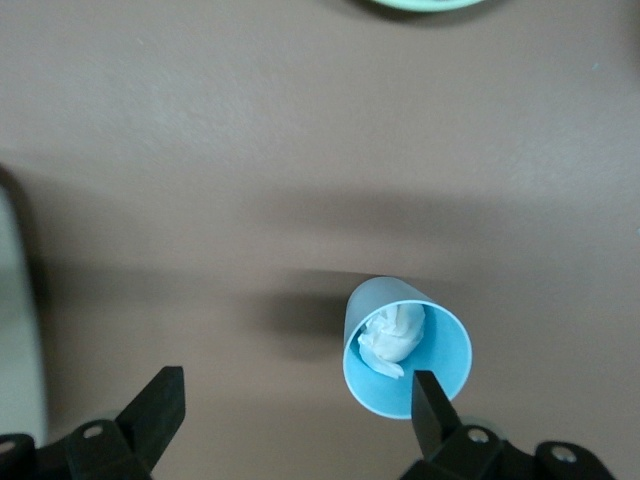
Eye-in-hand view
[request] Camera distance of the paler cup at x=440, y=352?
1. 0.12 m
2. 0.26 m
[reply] 2
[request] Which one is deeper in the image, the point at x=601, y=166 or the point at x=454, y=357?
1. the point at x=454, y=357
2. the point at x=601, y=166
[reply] 2
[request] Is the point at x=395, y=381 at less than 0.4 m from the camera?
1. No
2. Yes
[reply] 2
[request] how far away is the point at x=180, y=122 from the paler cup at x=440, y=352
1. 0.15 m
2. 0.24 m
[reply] 2
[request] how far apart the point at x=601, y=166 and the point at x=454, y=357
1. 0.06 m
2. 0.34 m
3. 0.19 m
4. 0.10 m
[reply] 3
